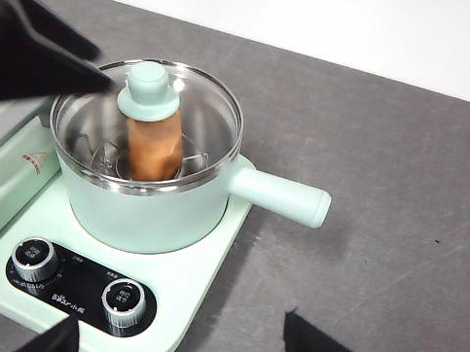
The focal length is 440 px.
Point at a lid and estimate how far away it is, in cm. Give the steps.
Position in the image: (88, 123)
Opposite edges: (52, 127), (241, 127)
Apparent size = 241 - 52 = 189 px
Real size ≈ 15.3 cm
Depth = focal length · real size / apparent size = 440 · 15.3 / 189 = 35.6 cm
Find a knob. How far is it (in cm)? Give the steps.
Position in the image: (125, 295)
Opposite edges: (118, 279), (130, 326)
Apparent size = √((130 - 118)² + (326 - 279)²) = 49 px
Real size ≈ 3.8 cm
Depth = focal length · real size / apparent size = 440 · 3.8 / 49 = 34.1 cm
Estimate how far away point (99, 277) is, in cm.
36.6
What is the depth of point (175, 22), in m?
0.746
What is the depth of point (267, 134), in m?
0.576
